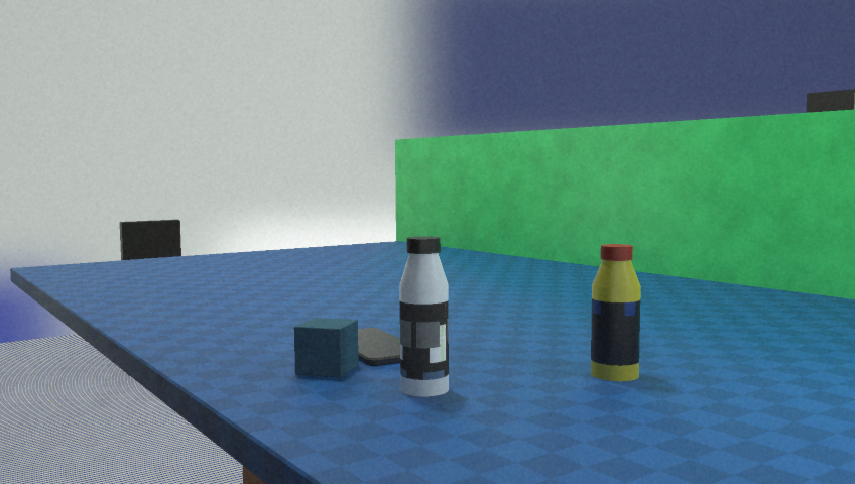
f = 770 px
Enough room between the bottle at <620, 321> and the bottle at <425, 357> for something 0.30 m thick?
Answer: nope
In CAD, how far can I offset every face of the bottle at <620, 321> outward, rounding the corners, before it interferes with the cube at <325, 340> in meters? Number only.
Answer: 0.23
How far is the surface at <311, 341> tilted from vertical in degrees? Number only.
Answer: 0
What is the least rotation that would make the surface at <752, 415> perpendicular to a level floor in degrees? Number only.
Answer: 90
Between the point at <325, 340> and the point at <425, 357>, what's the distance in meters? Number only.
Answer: 0.12
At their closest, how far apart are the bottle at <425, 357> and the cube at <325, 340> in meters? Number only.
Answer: 0.07
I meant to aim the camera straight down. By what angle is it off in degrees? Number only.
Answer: 85
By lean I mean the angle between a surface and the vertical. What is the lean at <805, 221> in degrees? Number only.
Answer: 0
